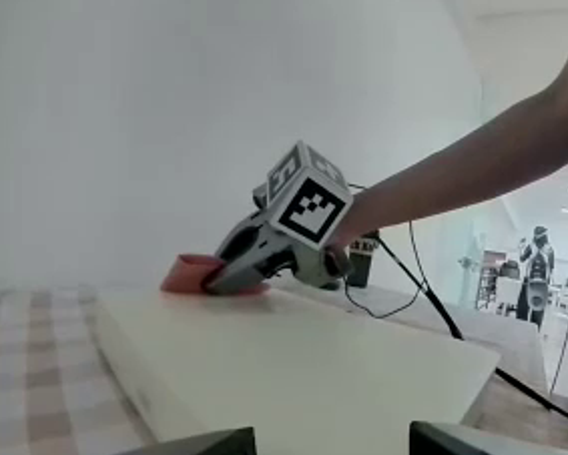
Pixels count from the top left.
### Let me know the depth of the surface at (516, 239). Use metres. Number only.
2.510

### So how far is the board at (277, 385) from the surface at (508, 323), in metres? Number only.
0.752

### Let me know the depth of the surface at (279, 77). Use metres. Number only.
0.762

### Relative to the camera, is the surface at (155, 333) nearer than the board at (277, 385)?
no

### Between the surface at (406, 235) and the surface at (478, 17), which is at greater depth?
surface at (478, 17)

